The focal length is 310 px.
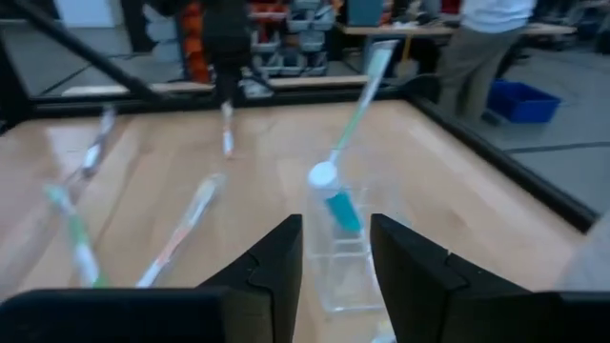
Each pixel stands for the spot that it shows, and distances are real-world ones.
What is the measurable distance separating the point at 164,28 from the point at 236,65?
2166mm

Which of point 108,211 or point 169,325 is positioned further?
point 108,211

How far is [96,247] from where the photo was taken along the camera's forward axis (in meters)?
0.292

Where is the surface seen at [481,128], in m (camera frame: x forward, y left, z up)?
(2.563, -1.469, 0.377)

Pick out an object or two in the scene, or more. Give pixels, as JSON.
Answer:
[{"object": "clear plastic cup", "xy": [340, 250]}, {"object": "toothbrush", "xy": [360, 108]}, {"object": "blue toothpaste tube", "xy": [335, 202]}]

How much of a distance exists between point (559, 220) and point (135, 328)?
43.0 centimetres

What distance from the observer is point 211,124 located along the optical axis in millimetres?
535

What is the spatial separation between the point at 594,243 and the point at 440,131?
15.71 inches

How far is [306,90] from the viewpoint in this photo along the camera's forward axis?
64.5 centimetres

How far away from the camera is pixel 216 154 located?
0.447 meters

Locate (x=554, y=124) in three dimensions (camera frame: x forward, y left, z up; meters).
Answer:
(2.653, -2.159, 0.425)

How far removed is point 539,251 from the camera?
299mm

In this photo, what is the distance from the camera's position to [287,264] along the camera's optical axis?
71 mm

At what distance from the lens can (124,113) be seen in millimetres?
562

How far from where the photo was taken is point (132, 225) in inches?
12.55

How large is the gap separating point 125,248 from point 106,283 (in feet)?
0.131

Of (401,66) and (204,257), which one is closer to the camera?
(204,257)

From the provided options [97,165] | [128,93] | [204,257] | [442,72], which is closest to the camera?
[204,257]
